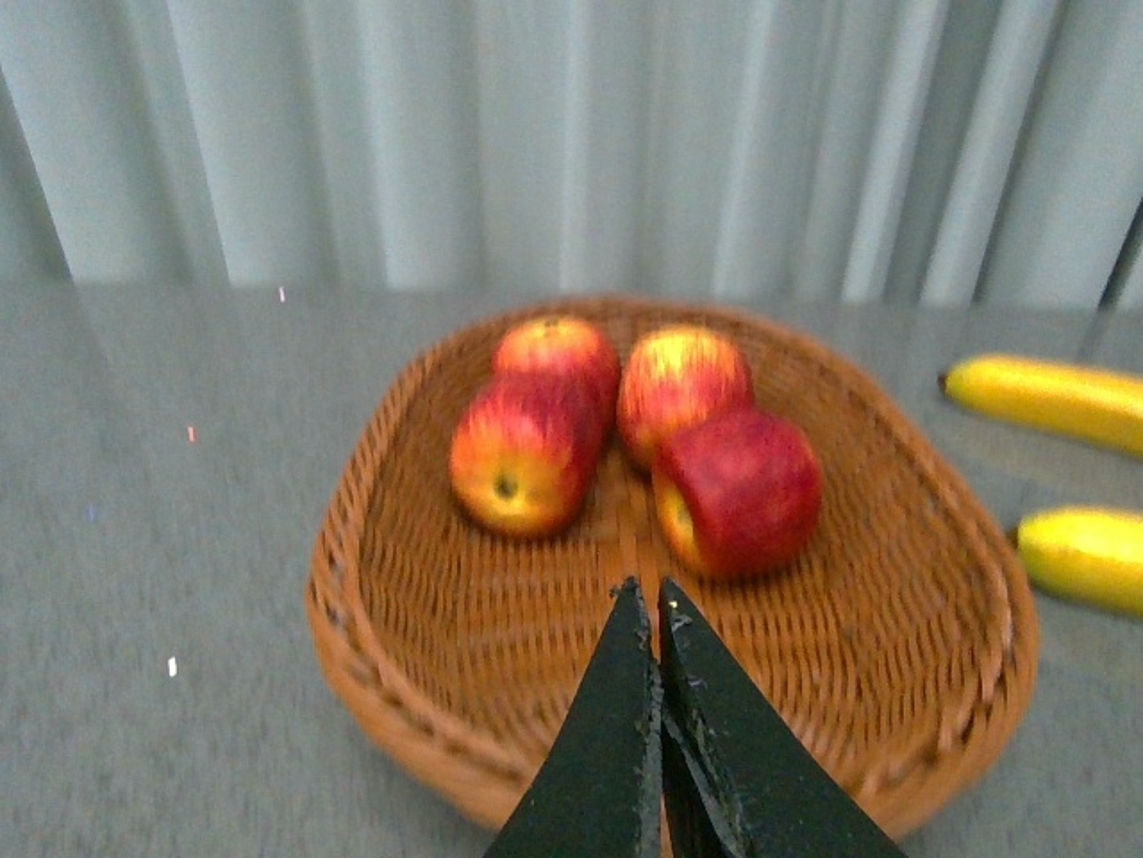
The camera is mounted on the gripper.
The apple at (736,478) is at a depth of 27.6 centimetres.
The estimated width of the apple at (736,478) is 7.1 centimetres.
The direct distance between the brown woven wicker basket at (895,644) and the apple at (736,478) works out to 8.2 centimetres.
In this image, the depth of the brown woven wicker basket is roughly 25.5 centimetres.
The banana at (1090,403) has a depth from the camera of 42.6 centimetres.
